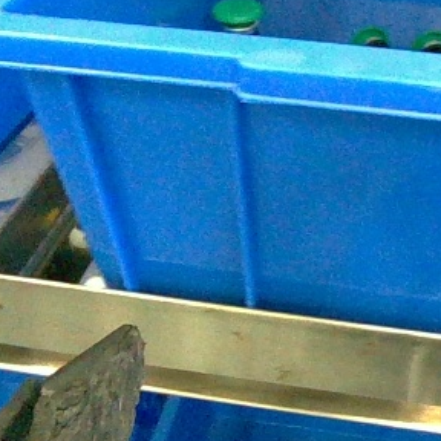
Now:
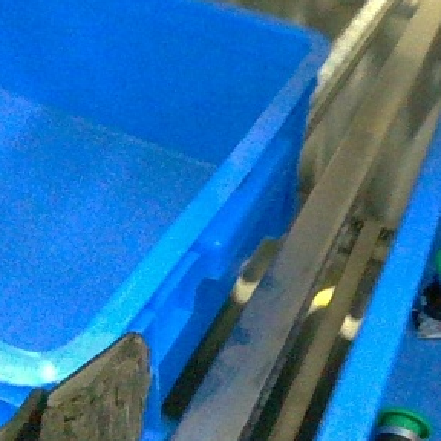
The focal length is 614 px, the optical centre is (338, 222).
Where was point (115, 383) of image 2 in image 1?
on the gripper
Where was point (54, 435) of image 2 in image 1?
on the gripper
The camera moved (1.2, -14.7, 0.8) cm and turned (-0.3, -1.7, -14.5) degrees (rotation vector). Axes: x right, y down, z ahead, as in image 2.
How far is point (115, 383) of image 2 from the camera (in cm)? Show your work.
In image 1: it moves with the camera, so can't triangulate
Depth ≈ 8.6 cm
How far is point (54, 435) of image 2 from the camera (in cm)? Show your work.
In image 1: it moves with the camera, so can't triangulate
Depth ≈ 7.4 cm
